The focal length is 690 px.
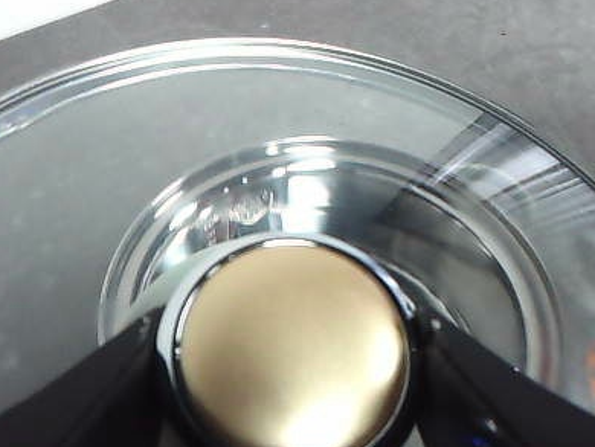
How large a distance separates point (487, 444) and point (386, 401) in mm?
17

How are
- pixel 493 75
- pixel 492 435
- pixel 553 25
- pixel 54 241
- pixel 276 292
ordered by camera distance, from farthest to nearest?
pixel 553 25, pixel 493 75, pixel 54 241, pixel 276 292, pixel 492 435

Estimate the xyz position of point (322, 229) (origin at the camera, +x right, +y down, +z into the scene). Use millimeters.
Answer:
(7, 2, 202)

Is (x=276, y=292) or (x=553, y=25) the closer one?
(x=276, y=292)

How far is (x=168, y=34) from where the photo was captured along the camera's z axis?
0.711m

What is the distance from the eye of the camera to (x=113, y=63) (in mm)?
202

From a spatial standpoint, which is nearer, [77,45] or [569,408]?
[569,408]

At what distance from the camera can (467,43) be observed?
72.6cm

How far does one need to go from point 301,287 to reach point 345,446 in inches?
0.99

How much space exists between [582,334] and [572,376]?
1.2 centimetres

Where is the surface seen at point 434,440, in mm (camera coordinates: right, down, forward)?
(22, 34, 112)

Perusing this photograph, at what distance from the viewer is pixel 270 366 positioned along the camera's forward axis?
0.343 feet

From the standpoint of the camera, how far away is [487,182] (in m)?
0.206

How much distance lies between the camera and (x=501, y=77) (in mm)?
694

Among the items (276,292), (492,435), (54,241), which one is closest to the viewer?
(492,435)

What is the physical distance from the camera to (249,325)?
10.8cm

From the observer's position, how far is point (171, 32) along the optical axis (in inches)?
28.08

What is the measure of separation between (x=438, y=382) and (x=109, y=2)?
28.46 inches

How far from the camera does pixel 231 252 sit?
0.116 meters

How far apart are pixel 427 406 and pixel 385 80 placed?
0.126 meters

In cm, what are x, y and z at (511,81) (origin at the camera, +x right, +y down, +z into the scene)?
(21.4, -14.2, 69.1)

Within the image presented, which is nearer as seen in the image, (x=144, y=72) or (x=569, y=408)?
(x=569, y=408)
